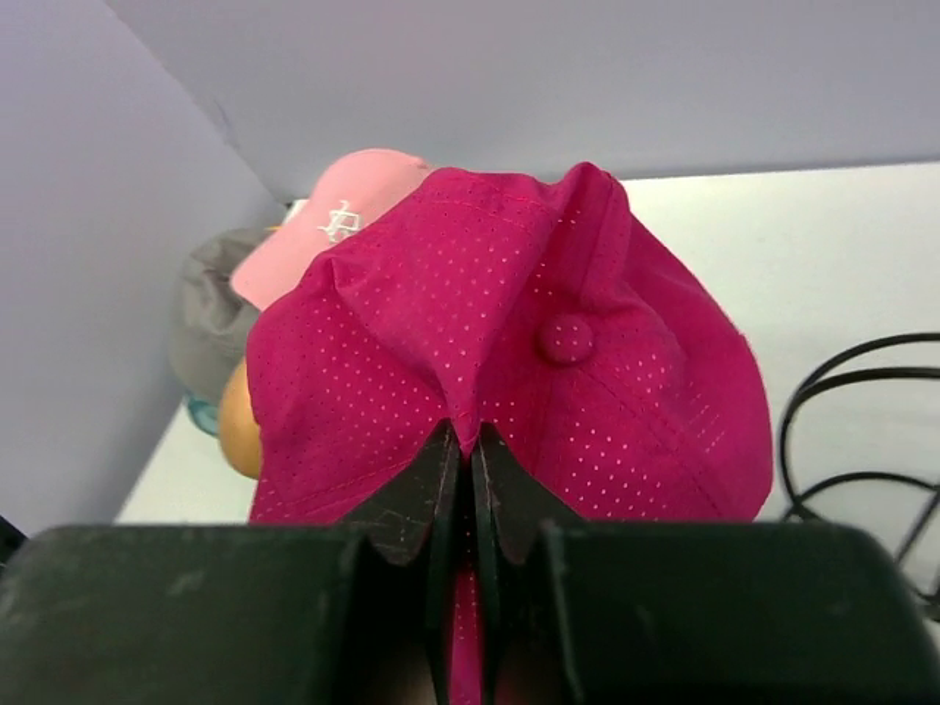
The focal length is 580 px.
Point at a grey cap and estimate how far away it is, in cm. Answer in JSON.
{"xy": [213, 319], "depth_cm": 54.4}
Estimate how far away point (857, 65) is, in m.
0.486
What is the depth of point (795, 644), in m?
0.029
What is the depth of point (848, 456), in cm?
43.2
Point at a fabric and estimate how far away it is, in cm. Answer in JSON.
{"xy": [514, 301], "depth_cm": 13.8}
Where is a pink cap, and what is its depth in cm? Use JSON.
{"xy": [363, 184], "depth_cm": 57.5}
